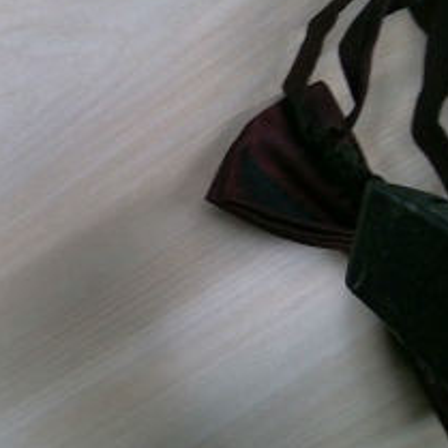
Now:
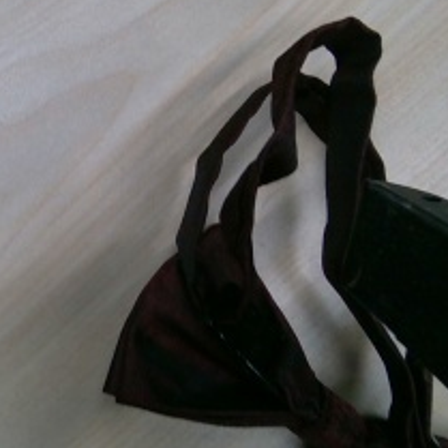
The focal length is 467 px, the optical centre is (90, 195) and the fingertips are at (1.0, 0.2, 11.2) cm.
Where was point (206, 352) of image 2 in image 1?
[301, 184]
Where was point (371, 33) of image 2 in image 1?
out of view
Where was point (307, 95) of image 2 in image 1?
out of view
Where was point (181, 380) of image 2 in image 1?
[276, 199]
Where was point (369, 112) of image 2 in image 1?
out of view
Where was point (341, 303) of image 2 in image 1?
[429, 167]
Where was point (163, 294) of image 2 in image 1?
[269, 124]
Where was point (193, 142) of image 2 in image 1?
[303, 13]
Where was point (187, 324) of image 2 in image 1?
[288, 151]
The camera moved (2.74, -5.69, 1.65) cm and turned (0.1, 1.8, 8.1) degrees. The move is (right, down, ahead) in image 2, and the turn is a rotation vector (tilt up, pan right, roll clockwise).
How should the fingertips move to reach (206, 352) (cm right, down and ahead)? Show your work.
Same point in image 1: (301, 184)
Lens distortion: small
Without the rotation = (301, 184) rotated by (-0.1, -1.8, -8.1) degrees = (280, 157)
Disparity in y = 157 − 352 = -195 px
Pixels from centre = 157 − 195 = -38 px
Depth = (focal length × move down − pixels from centre × move ahead) ÷ disparity = (467 × (-5.69) − (-38) × 1.65) ÷ (-195) = (-2657.23 − (-62.7)) ÷ (-195) = -2594.53 ÷ (-195) = 13.3 cm
Right of the camera = (x − centre x) × depth ÷ focal length = (206 − 90) × 13.3 ÷ 467 = 3.3 cm
Down from the camera = (y − centre y) × depth ÷ focal length = (352 − 195) × 13.3 ÷ 467 = 4.5 cm
From the fingertips = (right, down, depth) − fingertips = (3.3, 4.5, 13.3) − (1.0, 0.2, 11.2) = (2.3, 4.3, 2.1) cm
Between the fingers? no
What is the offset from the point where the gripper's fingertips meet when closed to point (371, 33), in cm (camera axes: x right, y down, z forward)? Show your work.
Same point in image 1: out of view, so can't triangulate
Depth ≈ 12.4 cm
Right of the camera ≈ 7.6 cm
Down from the camera ≈ -4.4 cm
From the fingertips = (right, down, depth) − fingertips = (7.6, -4.4, 12.4) − (1.0, 0.2, 11.2) = (6.6, -4.6, 1.2) cm
Between the fingers? no
